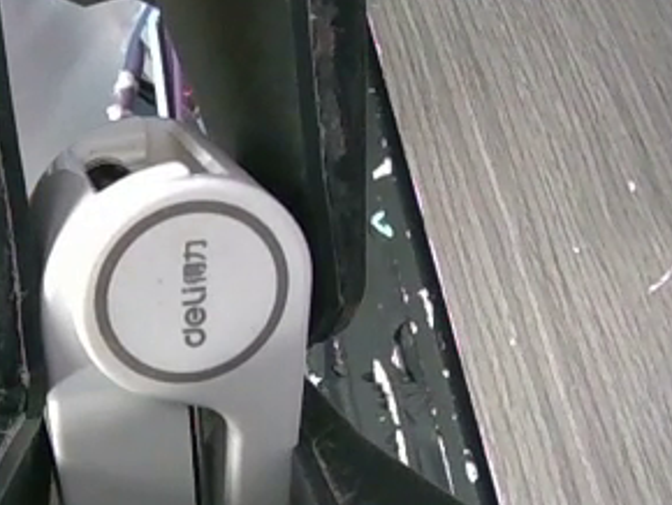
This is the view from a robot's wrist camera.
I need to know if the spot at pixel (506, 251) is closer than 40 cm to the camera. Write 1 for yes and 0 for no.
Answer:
1
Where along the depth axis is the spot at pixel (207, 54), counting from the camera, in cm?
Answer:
12.3 cm.
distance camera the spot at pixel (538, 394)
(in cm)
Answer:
27.5 cm.
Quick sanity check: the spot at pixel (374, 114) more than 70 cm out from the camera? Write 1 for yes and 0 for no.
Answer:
0
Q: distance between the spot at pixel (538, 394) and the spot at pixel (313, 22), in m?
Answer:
0.199 m.
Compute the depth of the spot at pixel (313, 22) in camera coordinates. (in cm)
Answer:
9.8 cm.
